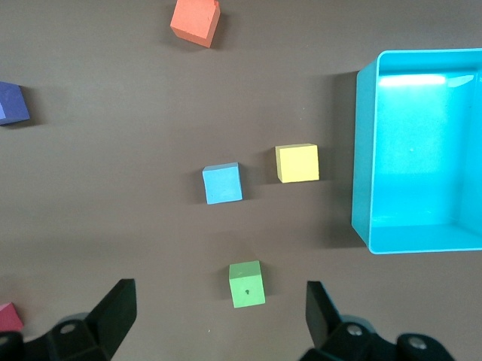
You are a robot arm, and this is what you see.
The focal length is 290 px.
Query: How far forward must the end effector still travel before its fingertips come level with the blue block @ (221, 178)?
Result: 0.334 m
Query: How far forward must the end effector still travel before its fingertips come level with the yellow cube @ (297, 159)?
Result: 0.332 m
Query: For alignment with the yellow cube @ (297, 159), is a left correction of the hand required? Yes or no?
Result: No
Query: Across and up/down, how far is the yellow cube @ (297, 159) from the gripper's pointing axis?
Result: Right: 0.105 m, up: 0.058 m
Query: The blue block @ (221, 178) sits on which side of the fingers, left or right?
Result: Left
